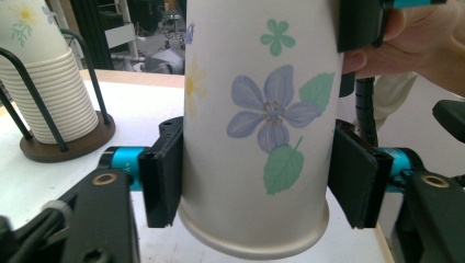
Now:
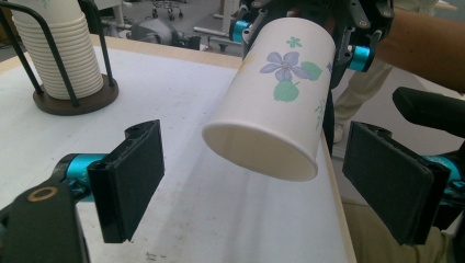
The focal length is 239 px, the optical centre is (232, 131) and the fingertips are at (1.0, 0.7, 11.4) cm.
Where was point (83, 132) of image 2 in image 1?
[70, 181]
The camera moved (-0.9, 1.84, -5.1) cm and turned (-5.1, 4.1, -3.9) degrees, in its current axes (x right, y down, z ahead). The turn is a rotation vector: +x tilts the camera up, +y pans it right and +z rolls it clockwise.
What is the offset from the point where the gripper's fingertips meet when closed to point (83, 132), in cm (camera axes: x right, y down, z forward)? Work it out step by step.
Match in image 1: (70, 181)
Lens distortion: small
With the camera's turn undone = (70, 181) rotated by (5.1, -4.1, 3.9) degrees = (44, 149)
Shift in x = 44 - 83 = -39 px
Pixels from centre = 44 - 232 = -188 px
Depth = (focal length * move right - pixels from centre * move ahead) / shift = (239 * (-0.9) - (-188) * (-5.1)) / (-39) = (-215.1 - 958.8) / (-39) = -1173.9 / (-39) = 30.1 cm
Right of the camera: about -19.0 cm
Down from the camera: about 0.1 cm
Offset = (right, down, depth) - fingertips = (-19.0, 0.1, 30.1) - (1.0, 0.7, 11.4) = (-20.0, -0.6, 18.7) cm
Is that point where the fingertips would close? no
